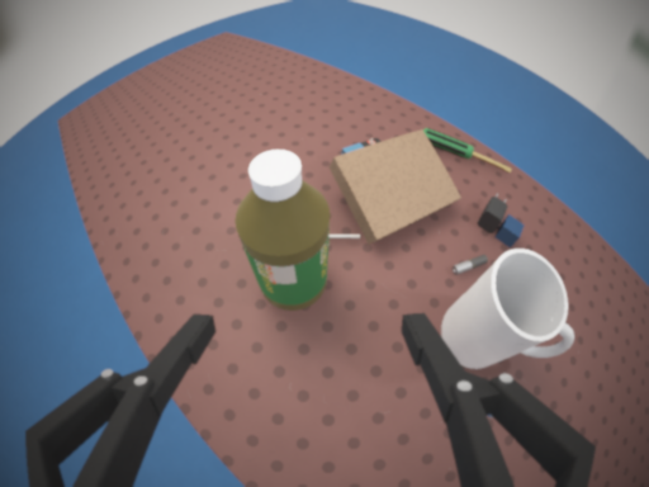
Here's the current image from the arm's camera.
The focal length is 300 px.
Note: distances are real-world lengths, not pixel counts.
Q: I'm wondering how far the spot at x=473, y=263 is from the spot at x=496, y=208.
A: Roughly 7.5 centimeters
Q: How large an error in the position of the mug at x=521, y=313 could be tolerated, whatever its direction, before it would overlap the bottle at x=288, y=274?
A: Roughly 11.9 centimeters
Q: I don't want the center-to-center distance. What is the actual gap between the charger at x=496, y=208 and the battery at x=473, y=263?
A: Roughly 3.9 centimeters
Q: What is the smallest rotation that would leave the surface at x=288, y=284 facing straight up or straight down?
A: Roughly 90 deg
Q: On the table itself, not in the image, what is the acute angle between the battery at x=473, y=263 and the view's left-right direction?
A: Roughly 18 deg
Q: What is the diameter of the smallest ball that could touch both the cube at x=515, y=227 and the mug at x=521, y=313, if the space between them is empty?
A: Roughly 8.6 centimeters
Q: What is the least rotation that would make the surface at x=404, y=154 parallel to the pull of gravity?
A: Roughly 67 deg
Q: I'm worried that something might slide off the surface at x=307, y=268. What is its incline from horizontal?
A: Roughly 90 deg
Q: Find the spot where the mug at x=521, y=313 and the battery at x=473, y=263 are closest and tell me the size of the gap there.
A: Roughly 2.7 centimeters
